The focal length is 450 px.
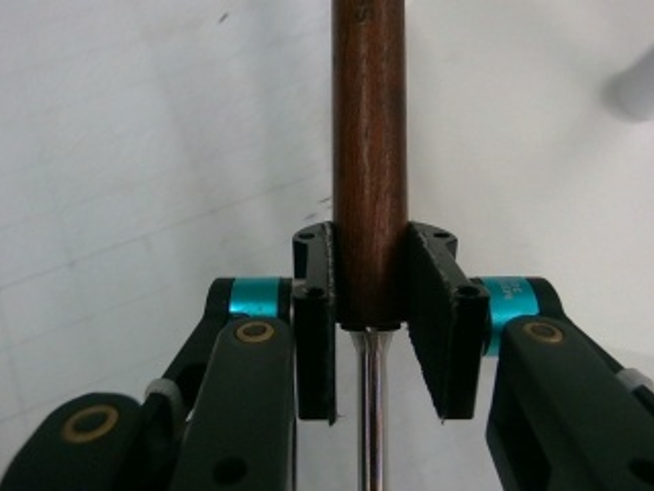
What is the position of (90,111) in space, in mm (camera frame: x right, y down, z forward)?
(-86, -49, 160)

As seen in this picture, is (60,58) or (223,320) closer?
(223,320)

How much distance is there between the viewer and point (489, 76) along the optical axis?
161 mm

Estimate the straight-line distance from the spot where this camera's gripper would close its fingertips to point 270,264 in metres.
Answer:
0.043

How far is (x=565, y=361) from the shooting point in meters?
0.059

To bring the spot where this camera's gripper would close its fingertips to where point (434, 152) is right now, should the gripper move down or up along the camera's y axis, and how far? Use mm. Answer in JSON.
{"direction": "up", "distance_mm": 38}

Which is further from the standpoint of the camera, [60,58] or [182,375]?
[60,58]

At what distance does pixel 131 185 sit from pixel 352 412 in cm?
10.5

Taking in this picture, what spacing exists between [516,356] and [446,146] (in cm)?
10.1

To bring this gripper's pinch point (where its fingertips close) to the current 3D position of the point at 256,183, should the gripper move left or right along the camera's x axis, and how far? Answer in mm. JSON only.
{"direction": "left", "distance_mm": 33}

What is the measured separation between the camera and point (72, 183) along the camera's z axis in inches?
5.95

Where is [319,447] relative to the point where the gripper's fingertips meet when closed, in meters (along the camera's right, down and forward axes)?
(-0.010, 0.053, 0.019)

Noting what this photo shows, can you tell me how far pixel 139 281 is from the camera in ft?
0.468

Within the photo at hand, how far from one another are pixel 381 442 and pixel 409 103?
0.364 ft

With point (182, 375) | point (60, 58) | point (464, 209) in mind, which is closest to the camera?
point (182, 375)

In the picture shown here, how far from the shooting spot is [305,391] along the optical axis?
2.99 inches

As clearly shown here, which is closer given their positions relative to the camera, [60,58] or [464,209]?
[464,209]

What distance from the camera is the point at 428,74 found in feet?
0.522

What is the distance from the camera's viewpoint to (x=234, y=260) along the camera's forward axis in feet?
0.480

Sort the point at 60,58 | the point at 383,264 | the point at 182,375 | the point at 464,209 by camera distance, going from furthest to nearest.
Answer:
the point at 60,58 > the point at 464,209 > the point at 383,264 > the point at 182,375

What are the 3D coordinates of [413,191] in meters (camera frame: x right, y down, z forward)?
(0.028, -0.018, 0.145)

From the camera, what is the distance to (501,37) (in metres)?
0.166

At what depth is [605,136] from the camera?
6.15 inches

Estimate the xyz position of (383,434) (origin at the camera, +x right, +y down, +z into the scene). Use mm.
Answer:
(12, 41, 95)

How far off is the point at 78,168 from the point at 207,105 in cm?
5.0

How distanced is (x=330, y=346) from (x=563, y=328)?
0.118ft

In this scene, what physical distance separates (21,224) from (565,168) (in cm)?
18.4
